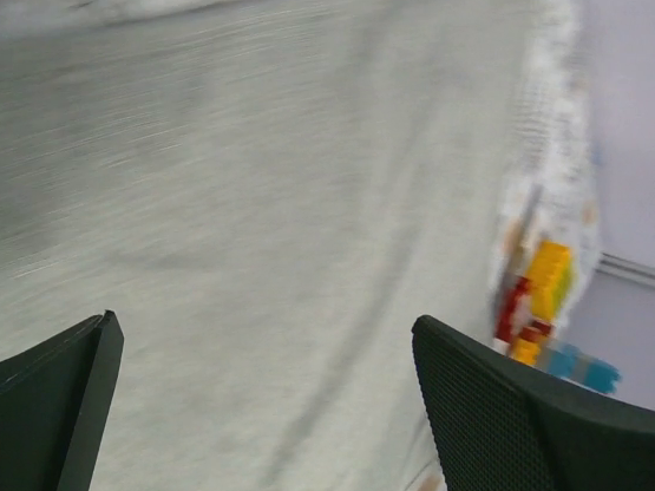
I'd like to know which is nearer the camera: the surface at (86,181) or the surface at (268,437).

The surface at (86,181)

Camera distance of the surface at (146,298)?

20.0 centimeters

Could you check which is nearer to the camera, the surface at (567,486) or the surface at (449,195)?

The surface at (567,486)

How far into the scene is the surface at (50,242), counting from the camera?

16.2 centimeters

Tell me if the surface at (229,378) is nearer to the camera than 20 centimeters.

No

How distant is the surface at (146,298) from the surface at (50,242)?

4.9 centimeters

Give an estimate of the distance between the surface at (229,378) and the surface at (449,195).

21.9 centimeters

